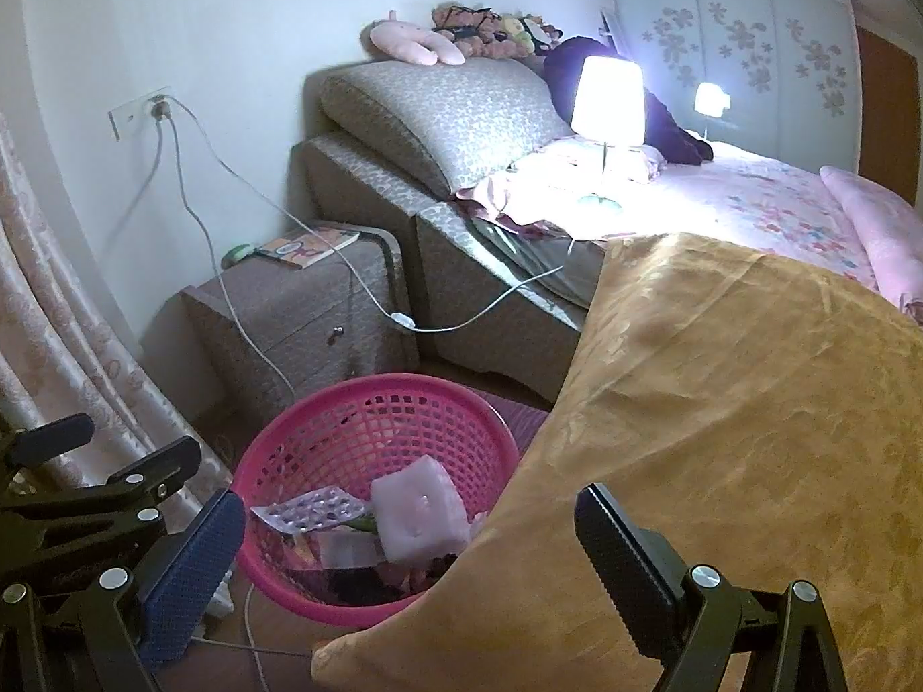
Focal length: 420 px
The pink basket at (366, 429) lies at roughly 0.360 m from the camera.
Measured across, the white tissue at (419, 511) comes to 0.071 m.
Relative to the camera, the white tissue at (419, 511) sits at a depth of 0.317 m.
